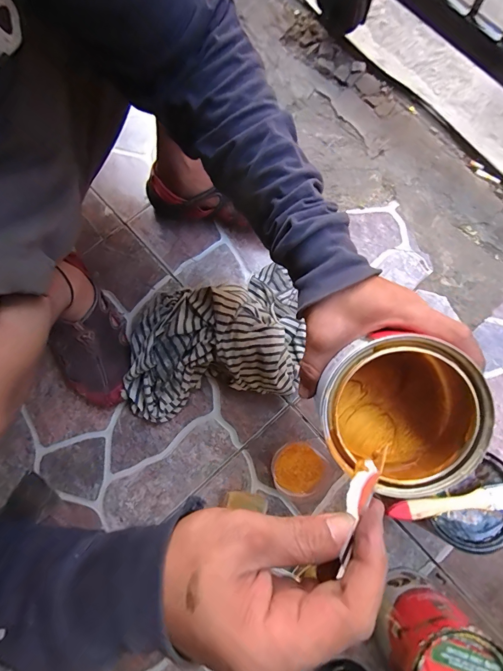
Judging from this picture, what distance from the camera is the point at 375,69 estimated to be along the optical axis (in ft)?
2.280

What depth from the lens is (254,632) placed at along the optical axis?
0.132 metres

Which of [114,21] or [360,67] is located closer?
[114,21]

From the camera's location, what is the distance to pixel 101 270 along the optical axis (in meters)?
0.575

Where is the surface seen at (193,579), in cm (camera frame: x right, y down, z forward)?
(-2.5, 10.6, 14.6)

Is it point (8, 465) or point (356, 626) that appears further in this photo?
point (8, 465)

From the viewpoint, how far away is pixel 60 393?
20.64 inches

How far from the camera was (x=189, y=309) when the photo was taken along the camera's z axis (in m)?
0.469

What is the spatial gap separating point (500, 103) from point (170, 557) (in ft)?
3.414

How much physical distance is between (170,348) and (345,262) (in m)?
0.275

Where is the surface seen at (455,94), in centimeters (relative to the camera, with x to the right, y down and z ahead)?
(44.8, -52.6, 77.5)

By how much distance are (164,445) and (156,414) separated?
5.2cm

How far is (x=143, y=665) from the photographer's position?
42.3 cm

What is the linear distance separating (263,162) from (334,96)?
559 mm

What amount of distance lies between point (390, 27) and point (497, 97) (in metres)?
0.304

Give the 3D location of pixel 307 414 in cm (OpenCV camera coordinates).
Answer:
(8.0, 11.6, 49.4)

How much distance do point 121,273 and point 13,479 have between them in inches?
13.46

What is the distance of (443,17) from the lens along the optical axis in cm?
56.4

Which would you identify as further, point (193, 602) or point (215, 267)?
point (215, 267)

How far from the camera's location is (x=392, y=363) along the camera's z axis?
29.0cm

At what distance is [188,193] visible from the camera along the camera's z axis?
0.522m

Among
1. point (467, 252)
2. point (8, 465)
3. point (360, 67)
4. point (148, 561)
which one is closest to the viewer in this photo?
point (148, 561)

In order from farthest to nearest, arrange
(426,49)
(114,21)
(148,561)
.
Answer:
(426,49) > (114,21) > (148,561)
